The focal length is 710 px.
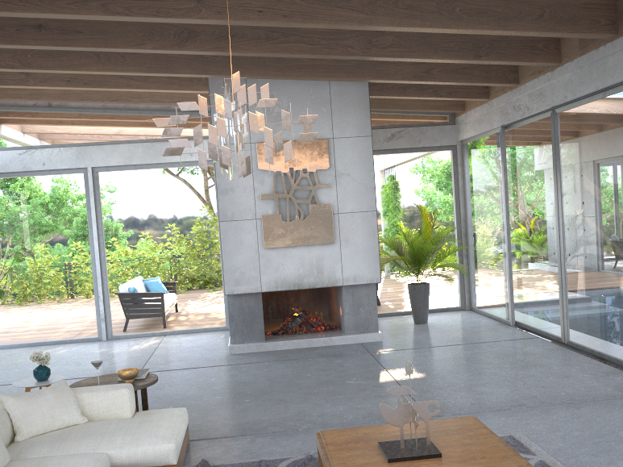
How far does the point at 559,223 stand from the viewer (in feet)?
27.2

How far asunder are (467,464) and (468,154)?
8.08 metres

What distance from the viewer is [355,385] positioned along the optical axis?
7.05 metres

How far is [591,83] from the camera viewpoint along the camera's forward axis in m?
7.09

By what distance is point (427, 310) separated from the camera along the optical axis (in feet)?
34.5

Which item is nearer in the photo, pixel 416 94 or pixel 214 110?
pixel 214 110

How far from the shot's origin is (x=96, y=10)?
6075 mm

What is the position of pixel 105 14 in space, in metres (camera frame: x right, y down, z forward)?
(-1.73, -1.84, 6.08)

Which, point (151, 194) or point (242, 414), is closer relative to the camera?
point (242, 414)

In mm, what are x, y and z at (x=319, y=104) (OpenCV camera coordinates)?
(104, -1650, 9228)

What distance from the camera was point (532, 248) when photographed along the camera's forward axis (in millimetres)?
9155

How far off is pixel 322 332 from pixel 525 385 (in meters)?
3.64

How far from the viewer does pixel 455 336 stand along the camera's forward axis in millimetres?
9300

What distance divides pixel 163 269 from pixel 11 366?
106 inches

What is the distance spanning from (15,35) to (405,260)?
19.8 feet

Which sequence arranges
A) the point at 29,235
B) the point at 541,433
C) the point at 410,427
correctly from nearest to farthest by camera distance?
the point at 410,427 → the point at 541,433 → the point at 29,235

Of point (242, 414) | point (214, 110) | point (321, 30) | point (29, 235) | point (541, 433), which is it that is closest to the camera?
point (541, 433)

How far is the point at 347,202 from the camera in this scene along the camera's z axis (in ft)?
30.5

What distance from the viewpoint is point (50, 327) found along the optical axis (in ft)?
36.3

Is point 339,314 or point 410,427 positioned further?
point 339,314

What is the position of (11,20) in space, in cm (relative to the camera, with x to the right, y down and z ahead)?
(-295, -209, 714)

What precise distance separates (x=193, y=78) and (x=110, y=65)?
4.58 feet

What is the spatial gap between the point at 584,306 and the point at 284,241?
3.68 m
